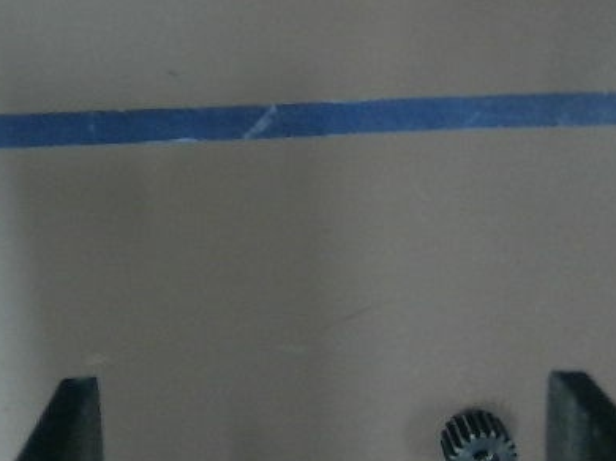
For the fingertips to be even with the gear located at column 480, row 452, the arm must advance 0.07 m.
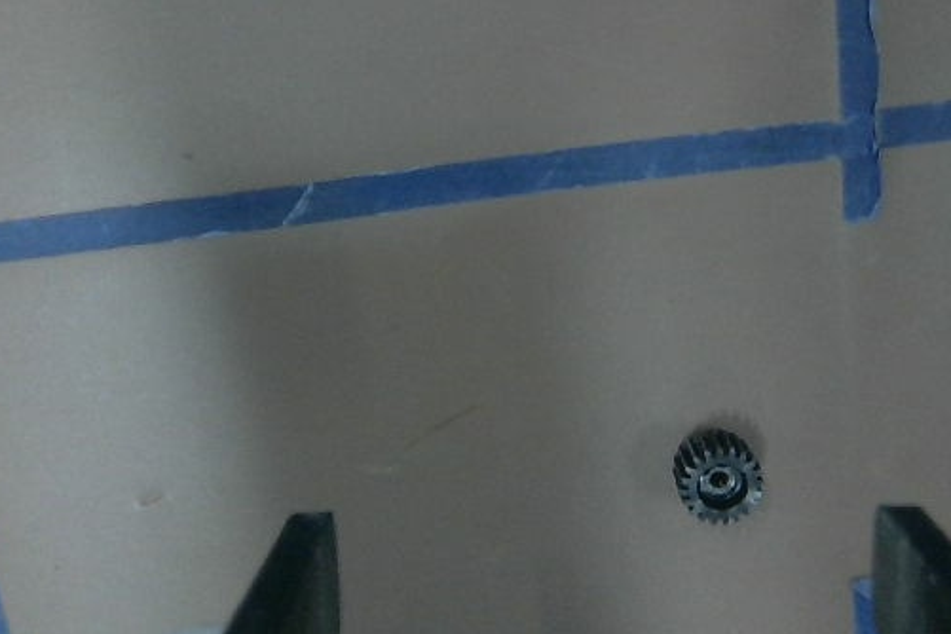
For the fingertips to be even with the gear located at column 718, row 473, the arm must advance 0.07 m.
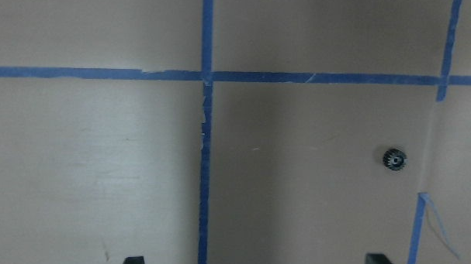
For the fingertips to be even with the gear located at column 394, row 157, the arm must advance 0.22 m.
